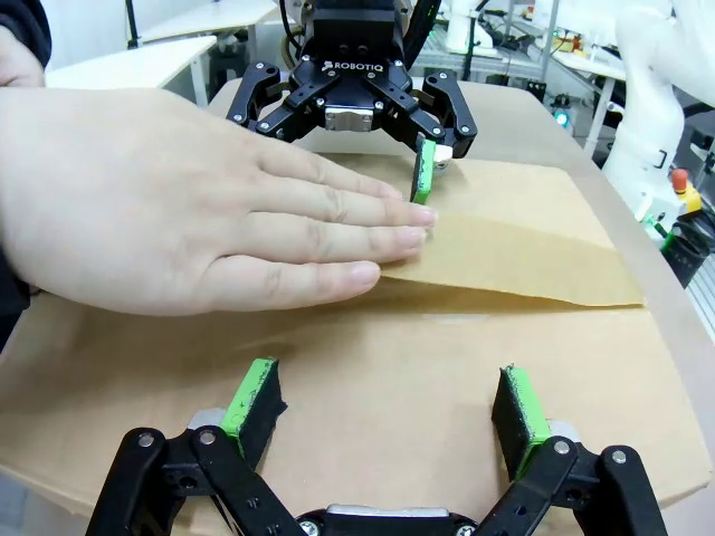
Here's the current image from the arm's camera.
Camera distance of the point at column 549, row 381? Answer: 0.149 m.
What depth does the camera see the point at column 582, row 350 at? Answer: 0.160 m.
From the camera, how far is the point at column 228, row 280? Answer: 0.119 m.
Estimate how far the point at column 546, row 340 lies from the point at column 549, row 381 in the physical scene. Answer: 0.021 m.
What distance separates the point at column 631, row 79 from the camera? Answer: 0.489 m.
